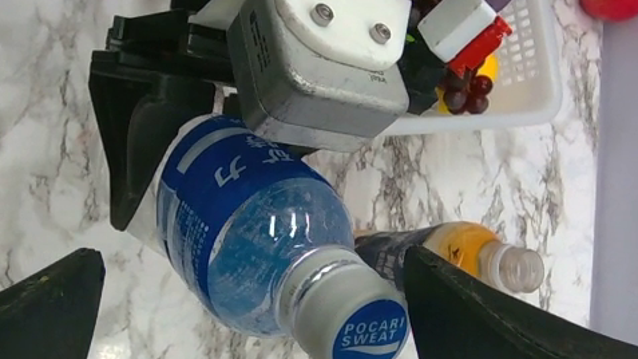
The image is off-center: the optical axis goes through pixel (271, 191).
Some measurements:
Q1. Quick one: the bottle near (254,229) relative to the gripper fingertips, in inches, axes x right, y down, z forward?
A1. (0.0, -0.3, 0.6)

